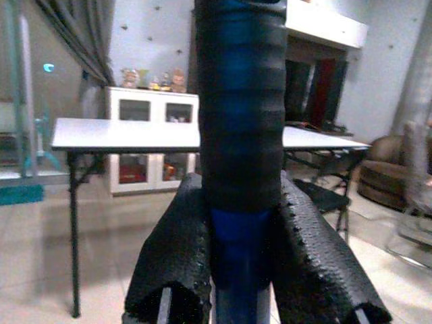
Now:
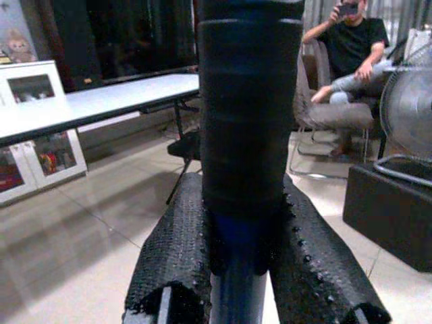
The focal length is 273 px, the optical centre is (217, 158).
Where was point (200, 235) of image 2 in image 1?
on the gripper
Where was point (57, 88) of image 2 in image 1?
[194, 116]
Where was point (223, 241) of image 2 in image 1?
on the gripper
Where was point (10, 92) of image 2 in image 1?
[164, 113]
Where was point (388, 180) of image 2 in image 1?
out of view
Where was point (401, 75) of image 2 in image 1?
out of view
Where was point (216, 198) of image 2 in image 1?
on the gripper
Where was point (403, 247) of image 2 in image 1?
out of view
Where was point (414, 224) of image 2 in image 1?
out of view
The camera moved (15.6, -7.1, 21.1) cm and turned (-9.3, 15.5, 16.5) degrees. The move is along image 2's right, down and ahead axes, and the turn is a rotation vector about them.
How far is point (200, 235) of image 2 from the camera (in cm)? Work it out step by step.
In image 1: it moves with the camera, so can't triangulate
Estimated depth ≈ 6.1 cm
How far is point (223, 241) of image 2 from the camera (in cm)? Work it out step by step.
In image 1: it moves with the camera, so can't triangulate
Estimated depth ≈ 7.1 cm
